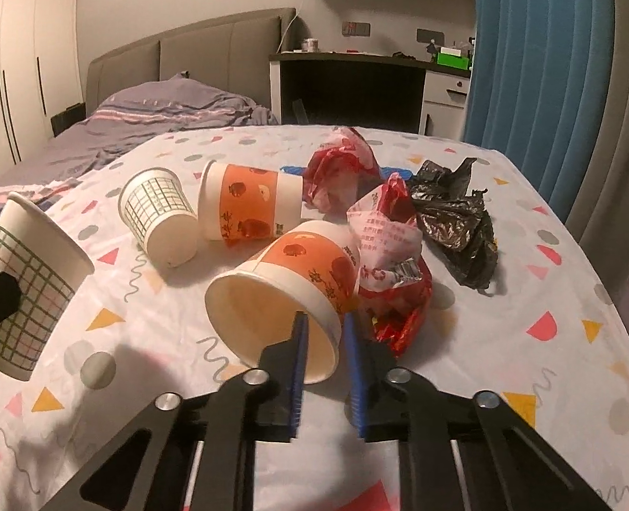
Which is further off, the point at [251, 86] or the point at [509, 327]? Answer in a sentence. The point at [251, 86] is further.
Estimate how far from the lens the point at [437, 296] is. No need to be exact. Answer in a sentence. The depth is 21 cm.
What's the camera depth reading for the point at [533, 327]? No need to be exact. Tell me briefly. 17 cm or so.
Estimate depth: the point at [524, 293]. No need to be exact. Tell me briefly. Roughly 20 cm from the viewpoint.
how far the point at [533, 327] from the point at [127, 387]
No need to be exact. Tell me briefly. Looks like 29 cm.
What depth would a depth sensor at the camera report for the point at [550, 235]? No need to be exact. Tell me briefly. 27 cm from the camera.
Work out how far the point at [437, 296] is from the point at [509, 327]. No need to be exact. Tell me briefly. Best guess: 6 cm.
